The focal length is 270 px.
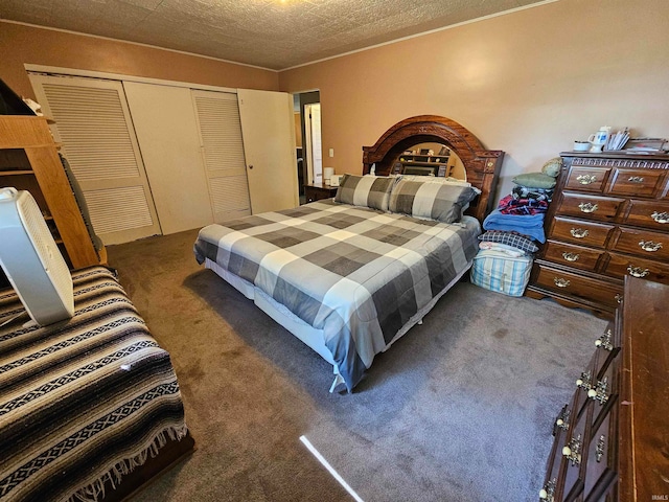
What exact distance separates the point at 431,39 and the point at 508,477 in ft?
11.4

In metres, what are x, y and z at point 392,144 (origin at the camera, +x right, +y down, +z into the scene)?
(0.69, -1.25, 3.16)

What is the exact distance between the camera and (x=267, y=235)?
2.08 metres

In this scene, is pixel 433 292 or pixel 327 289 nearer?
pixel 327 289

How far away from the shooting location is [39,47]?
102 inches

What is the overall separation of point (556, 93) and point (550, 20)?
1.78 ft

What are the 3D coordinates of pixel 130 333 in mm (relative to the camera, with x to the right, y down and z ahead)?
(-818, 329, 1070)

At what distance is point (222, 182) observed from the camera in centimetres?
415

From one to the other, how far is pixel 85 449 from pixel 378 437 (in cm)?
110

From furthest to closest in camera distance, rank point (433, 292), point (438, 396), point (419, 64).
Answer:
1. point (419, 64)
2. point (433, 292)
3. point (438, 396)

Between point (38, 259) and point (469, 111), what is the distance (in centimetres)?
326

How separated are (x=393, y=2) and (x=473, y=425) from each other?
294 centimetres

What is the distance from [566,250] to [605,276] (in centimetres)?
29

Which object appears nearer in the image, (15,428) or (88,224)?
(15,428)

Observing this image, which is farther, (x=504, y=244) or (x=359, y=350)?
(x=504, y=244)

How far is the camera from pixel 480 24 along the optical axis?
7.89 ft

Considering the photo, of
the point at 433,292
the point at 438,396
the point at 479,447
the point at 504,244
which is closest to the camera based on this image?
the point at 479,447

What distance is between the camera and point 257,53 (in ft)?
11.4

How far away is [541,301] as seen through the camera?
223 centimetres

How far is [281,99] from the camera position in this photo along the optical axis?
4.30m

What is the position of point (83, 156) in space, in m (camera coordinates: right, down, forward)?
(-2.86, -1.07, 3.04)

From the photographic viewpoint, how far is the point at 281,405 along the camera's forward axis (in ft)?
4.61

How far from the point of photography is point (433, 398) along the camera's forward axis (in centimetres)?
143
